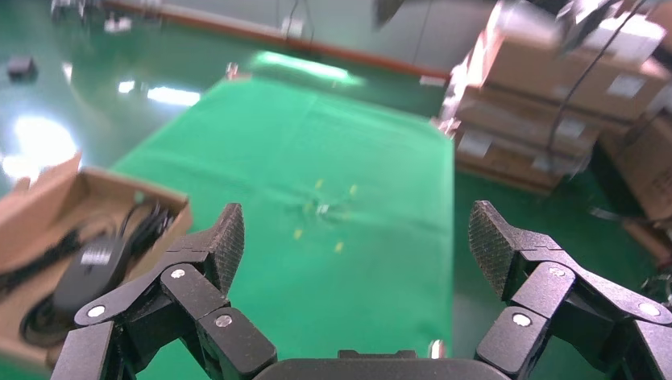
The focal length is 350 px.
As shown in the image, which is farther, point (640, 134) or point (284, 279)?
point (640, 134)

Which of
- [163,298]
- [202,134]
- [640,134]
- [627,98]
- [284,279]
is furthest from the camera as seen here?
[640,134]

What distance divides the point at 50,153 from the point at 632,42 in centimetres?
267.9

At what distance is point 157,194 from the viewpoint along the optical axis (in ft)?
1.618

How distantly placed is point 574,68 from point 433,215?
1371 millimetres

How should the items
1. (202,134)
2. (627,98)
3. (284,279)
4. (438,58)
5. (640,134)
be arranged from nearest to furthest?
(284,279) → (202,134) → (627,98) → (640,134) → (438,58)

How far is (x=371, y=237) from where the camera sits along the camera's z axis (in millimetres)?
542

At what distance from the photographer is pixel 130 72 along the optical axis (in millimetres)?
2395

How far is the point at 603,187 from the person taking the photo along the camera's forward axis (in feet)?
6.673

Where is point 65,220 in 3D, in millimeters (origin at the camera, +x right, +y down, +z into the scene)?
(-382, 44, 490)

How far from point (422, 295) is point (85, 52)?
306.5 centimetres

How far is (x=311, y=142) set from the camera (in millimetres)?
711

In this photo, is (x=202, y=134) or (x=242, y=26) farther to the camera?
(x=242, y=26)

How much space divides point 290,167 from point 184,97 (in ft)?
6.266

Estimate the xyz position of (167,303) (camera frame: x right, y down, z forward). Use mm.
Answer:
(-47, 32, 97)

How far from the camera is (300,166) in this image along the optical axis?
653mm

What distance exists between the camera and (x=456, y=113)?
1.803m

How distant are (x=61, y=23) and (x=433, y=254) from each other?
11.993 ft

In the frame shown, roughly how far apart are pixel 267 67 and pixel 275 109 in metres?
2.093

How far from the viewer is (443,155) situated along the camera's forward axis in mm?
730

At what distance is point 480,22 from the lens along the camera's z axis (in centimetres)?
263.5

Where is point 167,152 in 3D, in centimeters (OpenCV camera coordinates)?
(-30.9, -6.8, 64.0)

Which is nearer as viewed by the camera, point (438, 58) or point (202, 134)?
point (202, 134)
